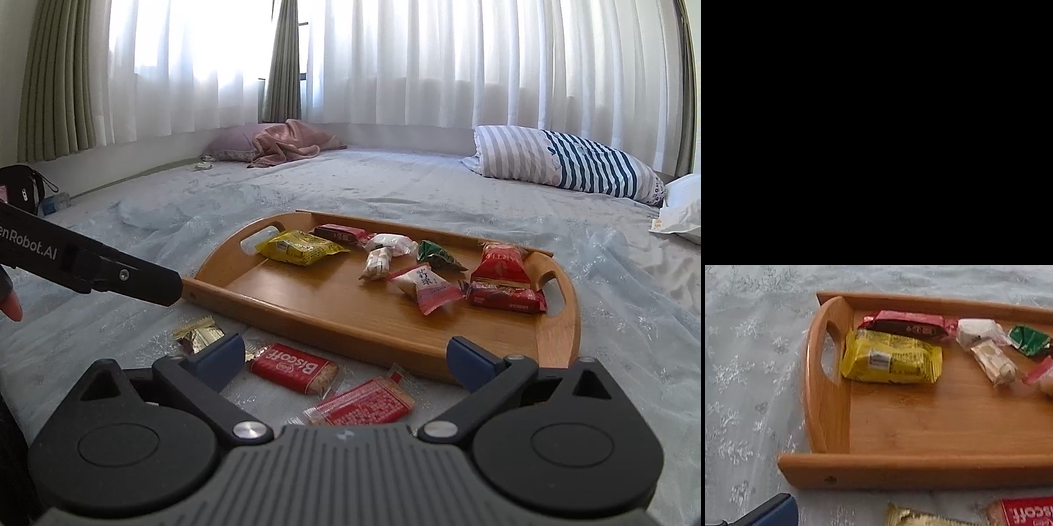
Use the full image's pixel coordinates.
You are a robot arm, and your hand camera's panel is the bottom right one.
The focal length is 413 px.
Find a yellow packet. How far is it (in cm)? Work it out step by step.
Location: (891, 364)
Edges: (844, 351), (941, 369)
Span in pixels = √((941 − 844)² + (369 − 351)²) = 99 px
Physical span ≈ 8.2 cm
Depth = focal length × physical span / span in pixels = 413 × 8.2 / 99 = 34.2 cm
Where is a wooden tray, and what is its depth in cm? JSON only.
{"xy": [987, 469], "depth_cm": 25.5}
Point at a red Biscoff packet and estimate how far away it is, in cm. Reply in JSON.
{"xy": [1024, 515], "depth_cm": 24.5}
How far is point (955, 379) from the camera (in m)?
0.36
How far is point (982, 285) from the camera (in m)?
0.56
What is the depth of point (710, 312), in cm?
38.6
